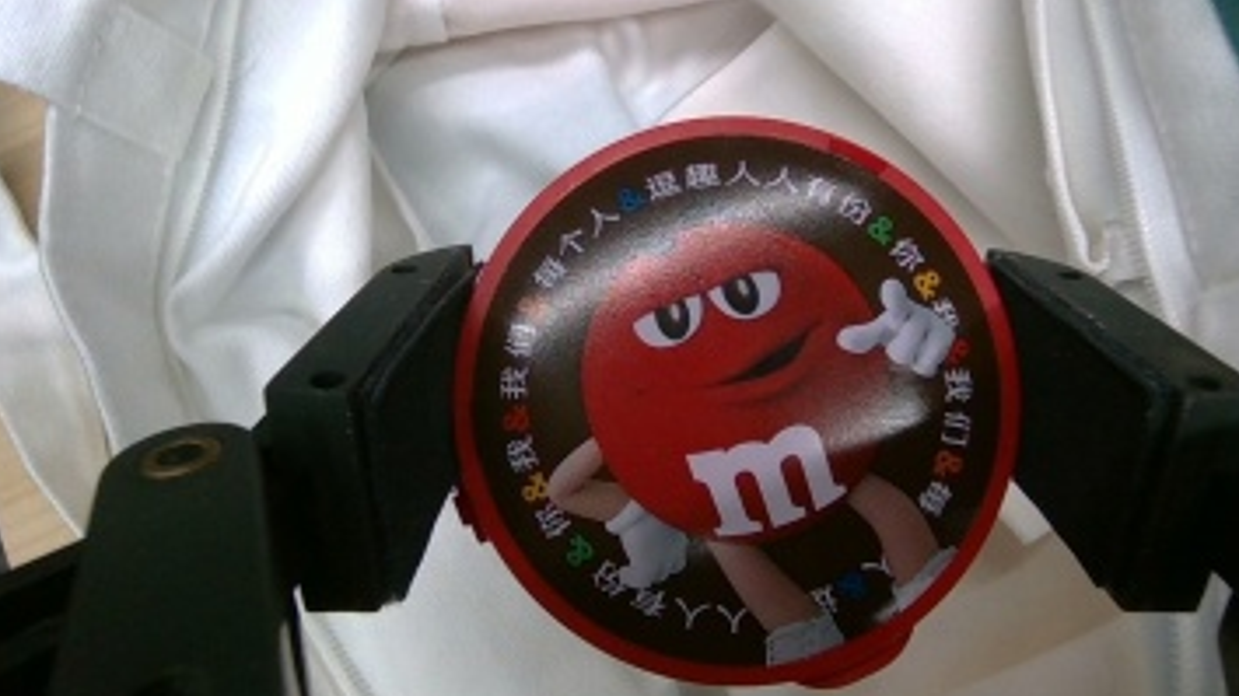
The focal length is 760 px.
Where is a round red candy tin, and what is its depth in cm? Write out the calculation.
Pixel: (736, 382)
Endpoints: (460, 402), (1016, 402)
Apparent size = 1016 − 460 = 556 px
Physical size ≈ 5.8 cm
Distance from the camera = focal length × physical size ÷ apparent size = 760 × 5.8 ÷ 556 = 7.9 cm
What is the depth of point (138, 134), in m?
0.16
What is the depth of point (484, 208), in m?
0.23
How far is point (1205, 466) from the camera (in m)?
0.07
